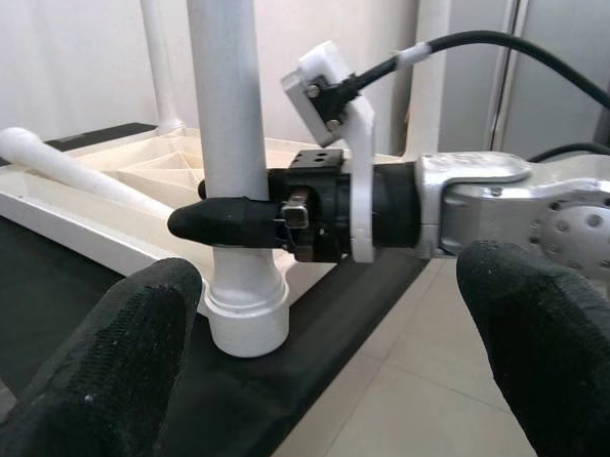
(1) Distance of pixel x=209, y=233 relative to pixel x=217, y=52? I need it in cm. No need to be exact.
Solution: 9 centimetres.
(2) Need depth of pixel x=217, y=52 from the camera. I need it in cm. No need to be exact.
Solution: 20 centimetres.
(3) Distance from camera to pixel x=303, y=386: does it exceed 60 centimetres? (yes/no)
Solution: No.
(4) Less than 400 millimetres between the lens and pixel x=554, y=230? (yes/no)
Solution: Yes.
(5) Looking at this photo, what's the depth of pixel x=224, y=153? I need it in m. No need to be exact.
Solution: 0.22 metres.
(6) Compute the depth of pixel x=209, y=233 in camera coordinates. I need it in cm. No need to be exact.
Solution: 23 centimetres.
